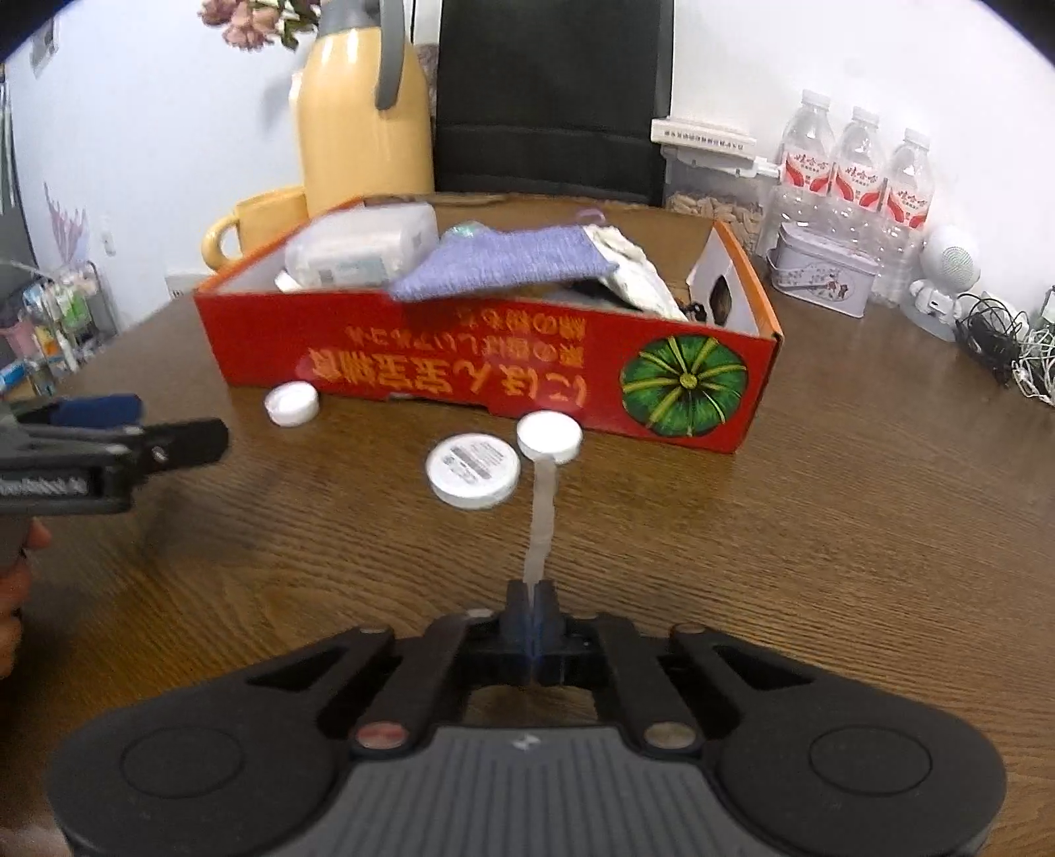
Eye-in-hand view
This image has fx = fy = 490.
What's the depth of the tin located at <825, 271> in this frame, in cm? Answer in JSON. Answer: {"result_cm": 38.6}
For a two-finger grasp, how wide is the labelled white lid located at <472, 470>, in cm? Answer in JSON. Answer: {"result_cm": 4.2}
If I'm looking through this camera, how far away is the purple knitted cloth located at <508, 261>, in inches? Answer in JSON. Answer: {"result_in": 8.3}
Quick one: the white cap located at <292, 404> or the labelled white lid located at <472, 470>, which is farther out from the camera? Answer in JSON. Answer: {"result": "white cap"}
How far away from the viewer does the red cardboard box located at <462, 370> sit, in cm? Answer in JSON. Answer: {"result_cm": 23.8}
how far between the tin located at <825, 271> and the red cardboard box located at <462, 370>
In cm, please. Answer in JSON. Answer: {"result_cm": 38.5}
